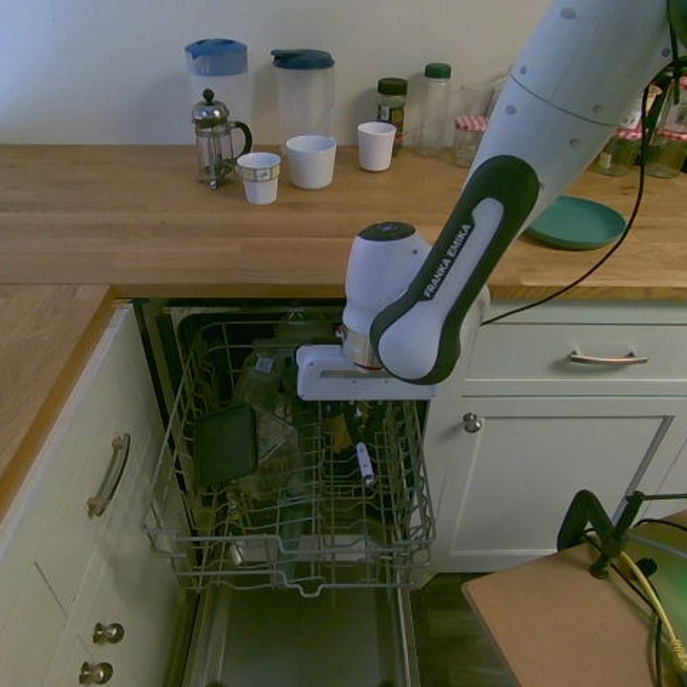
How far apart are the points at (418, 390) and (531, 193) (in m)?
0.357
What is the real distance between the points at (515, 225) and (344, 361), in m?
0.316
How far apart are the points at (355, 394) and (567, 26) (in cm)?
49.2
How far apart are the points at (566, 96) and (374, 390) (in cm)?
43.6
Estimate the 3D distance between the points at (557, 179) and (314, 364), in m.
0.379
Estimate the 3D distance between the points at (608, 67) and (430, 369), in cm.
31.0
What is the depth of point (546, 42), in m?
0.486
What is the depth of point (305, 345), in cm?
77.1
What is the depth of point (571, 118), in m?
0.493
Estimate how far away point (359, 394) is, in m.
0.800
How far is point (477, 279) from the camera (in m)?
0.548
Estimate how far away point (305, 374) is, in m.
0.777
